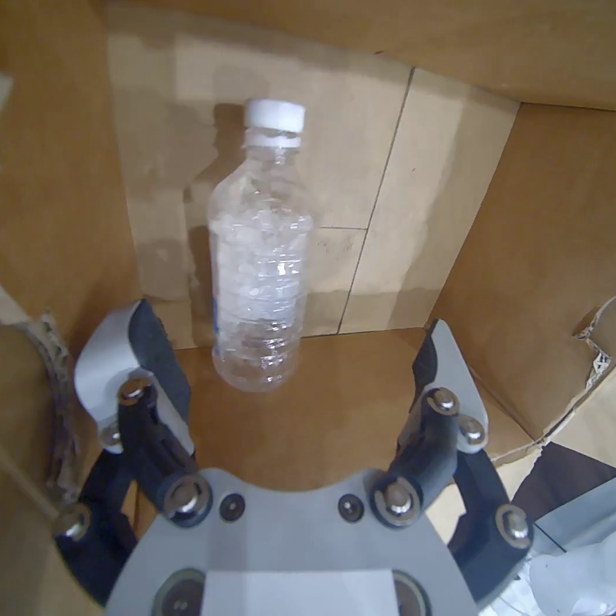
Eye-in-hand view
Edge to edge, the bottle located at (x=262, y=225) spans 59 millimetres.
